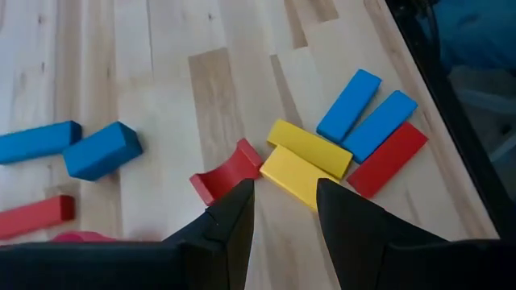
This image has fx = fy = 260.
real length of the blue block @ <344, 112> - 7.6 centimeters
width (the blue block @ <344, 112>) - 2.5 centimeters
